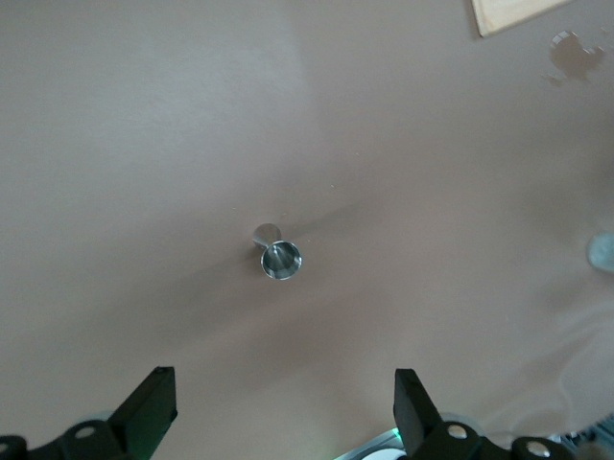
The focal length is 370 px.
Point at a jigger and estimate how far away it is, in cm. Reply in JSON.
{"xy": [282, 259], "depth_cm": 51.9}
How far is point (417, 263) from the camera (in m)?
0.62
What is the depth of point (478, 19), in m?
0.55
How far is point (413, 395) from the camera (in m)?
0.12
